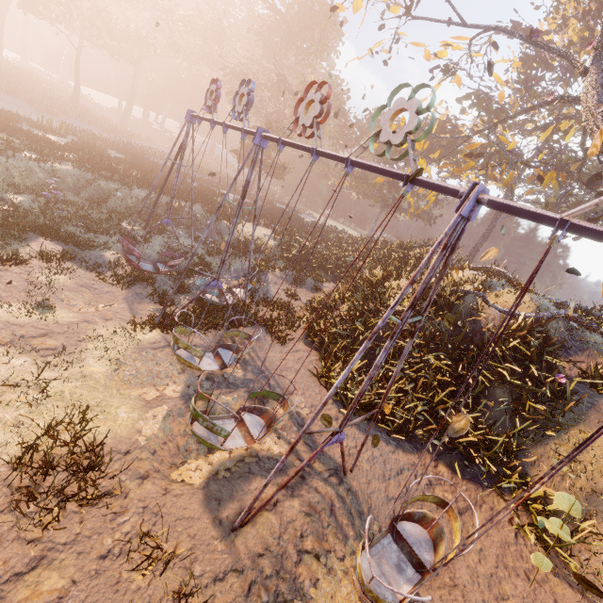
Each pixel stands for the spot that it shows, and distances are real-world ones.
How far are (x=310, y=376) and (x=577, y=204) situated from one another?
35369mm

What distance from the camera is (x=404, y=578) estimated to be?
534cm

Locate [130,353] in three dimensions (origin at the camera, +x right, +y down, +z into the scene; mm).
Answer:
(-4380, 1339, 7723)

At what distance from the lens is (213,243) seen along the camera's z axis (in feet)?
60.2

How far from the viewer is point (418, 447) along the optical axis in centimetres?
883

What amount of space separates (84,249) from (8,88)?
41801 mm

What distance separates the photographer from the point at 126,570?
4.06 m

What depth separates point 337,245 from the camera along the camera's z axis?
2516 centimetres

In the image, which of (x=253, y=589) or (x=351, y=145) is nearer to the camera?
(x=253, y=589)

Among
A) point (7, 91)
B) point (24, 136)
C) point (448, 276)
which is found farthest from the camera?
point (7, 91)

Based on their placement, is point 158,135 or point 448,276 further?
point 158,135

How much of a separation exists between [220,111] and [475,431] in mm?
86373

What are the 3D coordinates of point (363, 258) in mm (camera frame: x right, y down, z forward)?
(4701, -3266, 22969)

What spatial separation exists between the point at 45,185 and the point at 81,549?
18962mm

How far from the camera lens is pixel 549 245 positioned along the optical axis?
331 centimetres

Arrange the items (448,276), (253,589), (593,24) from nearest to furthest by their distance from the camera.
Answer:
(253,589)
(448,276)
(593,24)

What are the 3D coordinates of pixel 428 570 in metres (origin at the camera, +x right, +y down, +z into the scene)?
(2.26, 4.81, 5.39)

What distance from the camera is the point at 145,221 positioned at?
16.7m

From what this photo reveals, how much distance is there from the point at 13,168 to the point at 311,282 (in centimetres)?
1619

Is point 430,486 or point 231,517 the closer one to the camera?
point 231,517

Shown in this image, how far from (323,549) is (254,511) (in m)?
1.58

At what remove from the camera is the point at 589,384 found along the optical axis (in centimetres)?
981

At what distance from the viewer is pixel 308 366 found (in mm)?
10414
